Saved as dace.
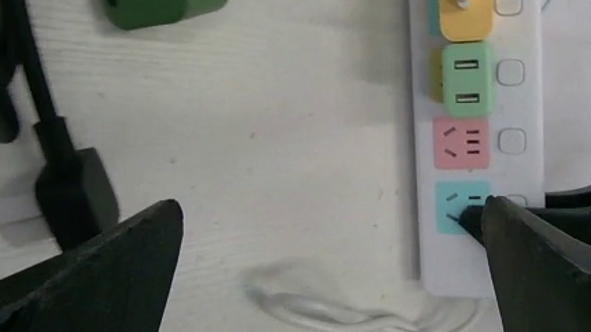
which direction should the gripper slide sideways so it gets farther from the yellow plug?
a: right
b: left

b

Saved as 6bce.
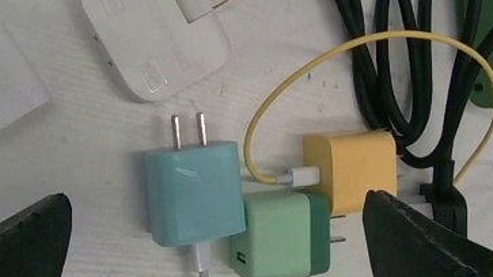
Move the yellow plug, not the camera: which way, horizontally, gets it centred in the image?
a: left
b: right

a

